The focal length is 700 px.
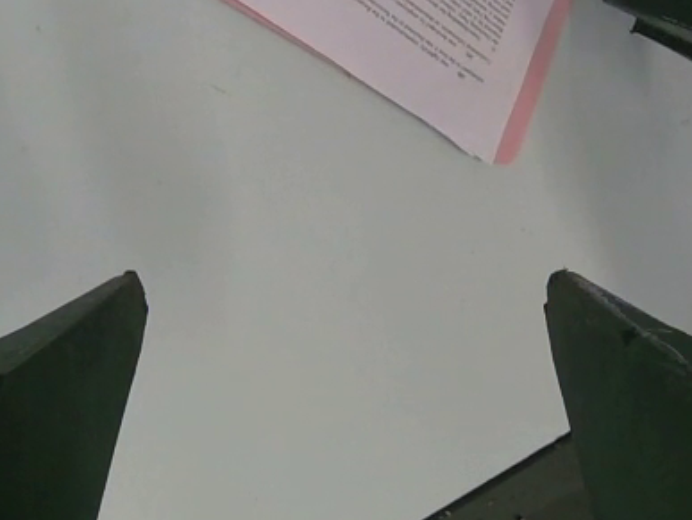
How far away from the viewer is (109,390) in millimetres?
130

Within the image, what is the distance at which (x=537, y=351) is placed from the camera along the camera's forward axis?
1.408ft

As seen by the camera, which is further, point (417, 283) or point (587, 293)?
point (417, 283)

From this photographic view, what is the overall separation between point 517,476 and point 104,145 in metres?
0.305

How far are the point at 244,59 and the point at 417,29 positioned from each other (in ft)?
0.327

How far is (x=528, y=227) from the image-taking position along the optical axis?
0.417 m

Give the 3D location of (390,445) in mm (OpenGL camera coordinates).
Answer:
(28, -102, -387)

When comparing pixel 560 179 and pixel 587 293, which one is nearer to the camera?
pixel 587 293

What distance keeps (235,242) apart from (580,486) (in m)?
0.282

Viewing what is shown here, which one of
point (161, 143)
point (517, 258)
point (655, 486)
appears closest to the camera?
point (655, 486)

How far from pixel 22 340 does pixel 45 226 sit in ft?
0.688

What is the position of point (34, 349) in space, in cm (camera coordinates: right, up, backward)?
(-4.4, -1.3, -10.1)

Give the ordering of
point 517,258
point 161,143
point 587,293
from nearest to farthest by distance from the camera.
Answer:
point 587,293 → point 161,143 → point 517,258

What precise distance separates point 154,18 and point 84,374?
0.232 m

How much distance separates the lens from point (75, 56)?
295 mm

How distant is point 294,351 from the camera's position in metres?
0.356

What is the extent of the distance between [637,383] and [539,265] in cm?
33.2

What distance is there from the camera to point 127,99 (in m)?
0.307

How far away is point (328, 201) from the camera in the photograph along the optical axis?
1.167 ft

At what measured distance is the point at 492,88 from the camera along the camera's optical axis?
391 mm

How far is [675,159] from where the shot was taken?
0.469m

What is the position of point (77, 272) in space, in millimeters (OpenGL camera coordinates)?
(-114, -6, -306)
